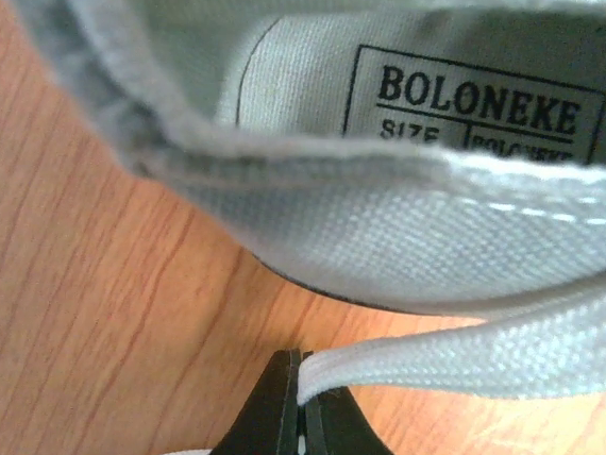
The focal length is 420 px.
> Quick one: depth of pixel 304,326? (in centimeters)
10.1cm
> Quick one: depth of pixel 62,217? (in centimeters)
10.1cm
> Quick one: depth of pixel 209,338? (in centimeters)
10.2cm
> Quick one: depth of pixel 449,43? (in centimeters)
8.3cm
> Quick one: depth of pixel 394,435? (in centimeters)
10.3cm
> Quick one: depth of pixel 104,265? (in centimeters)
10.2cm
